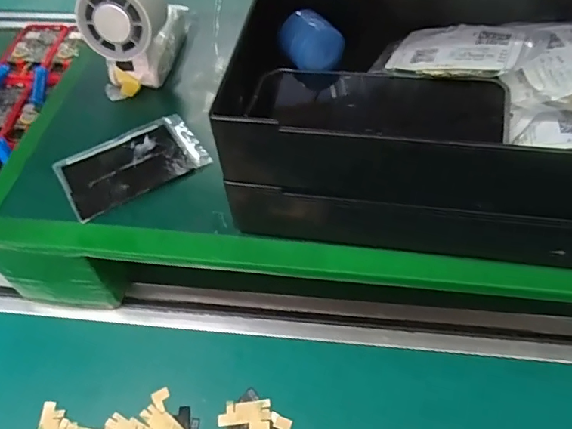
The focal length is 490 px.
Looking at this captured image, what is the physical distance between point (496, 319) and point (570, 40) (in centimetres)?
22.6

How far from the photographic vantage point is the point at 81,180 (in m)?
0.386

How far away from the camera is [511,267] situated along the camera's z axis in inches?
13.37

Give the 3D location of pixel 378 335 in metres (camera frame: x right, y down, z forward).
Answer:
(0.079, 0.104, 0.419)

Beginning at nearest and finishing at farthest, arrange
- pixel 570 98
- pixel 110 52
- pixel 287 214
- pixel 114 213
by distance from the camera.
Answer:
pixel 570 98, pixel 114 213, pixel 110 52, pixel 287 214

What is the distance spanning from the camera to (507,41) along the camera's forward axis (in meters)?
0.316

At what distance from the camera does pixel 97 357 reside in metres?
0.921

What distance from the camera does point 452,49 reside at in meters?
0.325

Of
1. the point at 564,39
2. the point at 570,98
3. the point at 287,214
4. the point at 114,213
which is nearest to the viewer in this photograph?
the point at 570,98

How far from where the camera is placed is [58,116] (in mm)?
434

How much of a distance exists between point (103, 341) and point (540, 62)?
0.865 meters

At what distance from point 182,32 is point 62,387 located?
709 mm

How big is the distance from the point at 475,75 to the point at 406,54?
0.053 metres

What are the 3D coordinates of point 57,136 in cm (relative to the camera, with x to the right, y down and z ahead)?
(-19.6, -6.7, 41.8)

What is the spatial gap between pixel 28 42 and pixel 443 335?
63.8cm

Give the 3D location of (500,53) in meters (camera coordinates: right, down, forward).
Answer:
(0.135, -0.101, 0.308)

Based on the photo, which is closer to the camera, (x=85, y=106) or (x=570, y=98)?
(x=570, y=98)

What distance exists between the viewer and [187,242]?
13.73 inches

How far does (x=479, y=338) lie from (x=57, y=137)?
393 mm

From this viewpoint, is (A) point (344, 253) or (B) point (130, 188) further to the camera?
(B) point (130, 188)

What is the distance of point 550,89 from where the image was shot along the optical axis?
11.30 inches

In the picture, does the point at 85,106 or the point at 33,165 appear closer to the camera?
the point at 33,165

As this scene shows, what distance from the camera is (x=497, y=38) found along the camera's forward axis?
32.0cm
